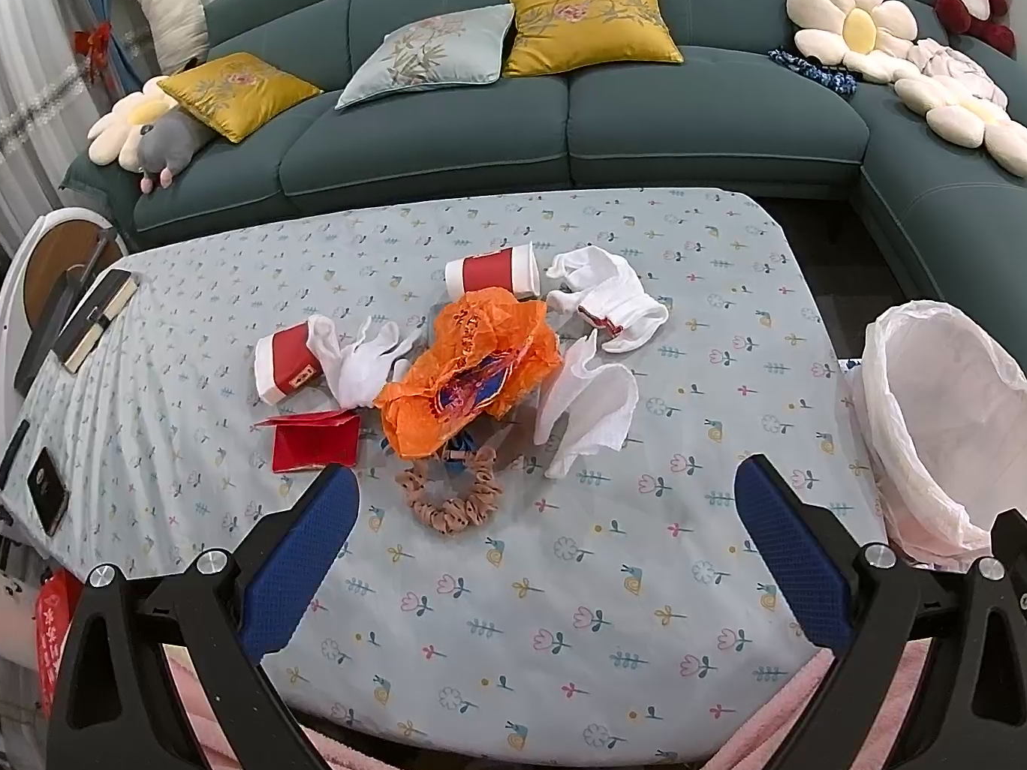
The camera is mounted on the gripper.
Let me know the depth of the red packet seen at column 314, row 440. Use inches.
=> around 14.1 inches
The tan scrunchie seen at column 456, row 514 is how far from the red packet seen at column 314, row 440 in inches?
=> around 6.0 inches
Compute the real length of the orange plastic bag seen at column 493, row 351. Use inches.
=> around 5.9 inches
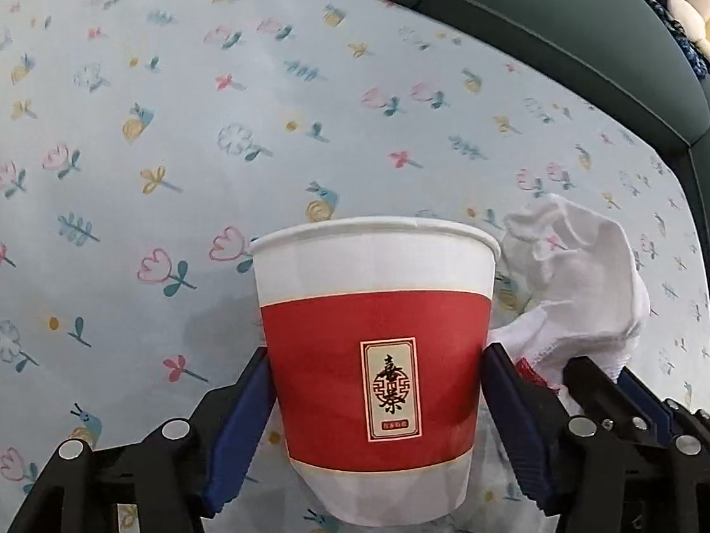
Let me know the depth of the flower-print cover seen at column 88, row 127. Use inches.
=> around 5.5 inches
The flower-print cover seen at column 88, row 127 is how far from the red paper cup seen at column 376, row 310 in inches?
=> around 6.3 inches
